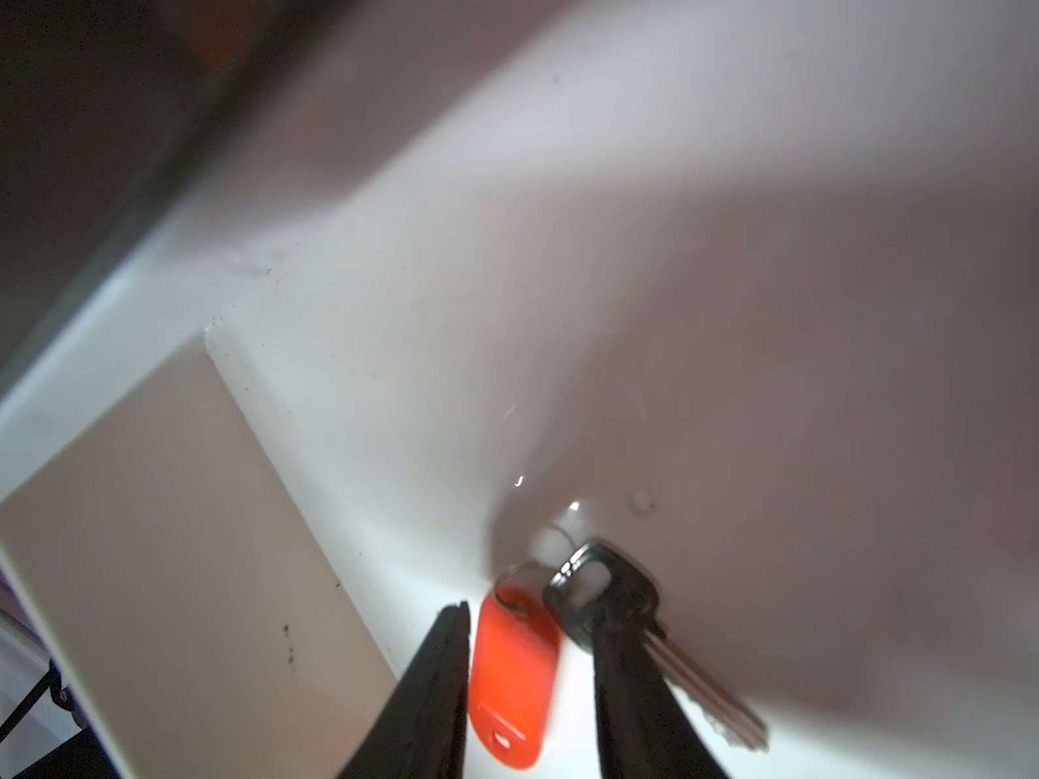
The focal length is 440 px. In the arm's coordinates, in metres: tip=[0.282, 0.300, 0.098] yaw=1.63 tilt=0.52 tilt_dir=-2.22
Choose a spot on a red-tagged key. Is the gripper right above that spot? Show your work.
Red-tagged key: at (517, 636)
Going straight down, the gripper lands at: (540, 610)
Error right in the image ≈ -0.005 m
Error up in the image ≈ -0.007 m
Image right, in the arm's axes = (cos(yaw), sin(yaw)) = (cos(1.63), sin(1.63)) = (-0.059, 0.998)
Image up, in the arm's axes = (-sin(yaw), cos(yaw)) = (-0.998, -0.059)
Move = error right · image right + error up · image up = -0.005 · (-0.059, 0.998) + (-0.007) · (-0.998, -0.059) = (0.007, -0.005) m
Target = tip + move = (0.282, 0.300) + (0.007, -0.005) = (0.289, 0.295) m
Length of the move = √(0.007² + (-0.005)²) = 0.009 m
Lined up (within 0.02 m)? 0.009 < 0.02, so yes
